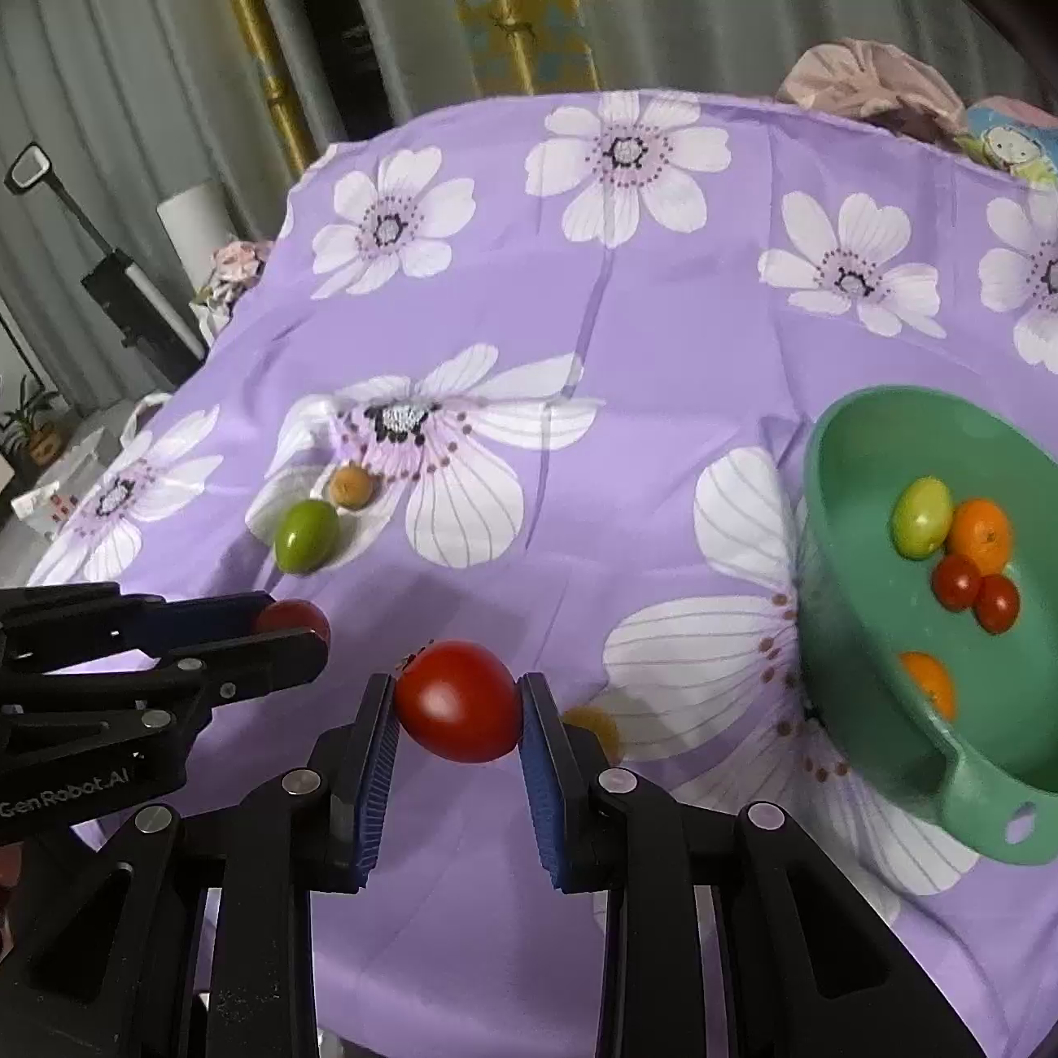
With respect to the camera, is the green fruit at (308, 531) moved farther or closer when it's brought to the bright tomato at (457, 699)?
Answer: Closer
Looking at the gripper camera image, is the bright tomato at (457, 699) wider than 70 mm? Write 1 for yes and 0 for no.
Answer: 0
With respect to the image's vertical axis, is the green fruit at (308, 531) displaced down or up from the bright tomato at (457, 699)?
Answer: Up
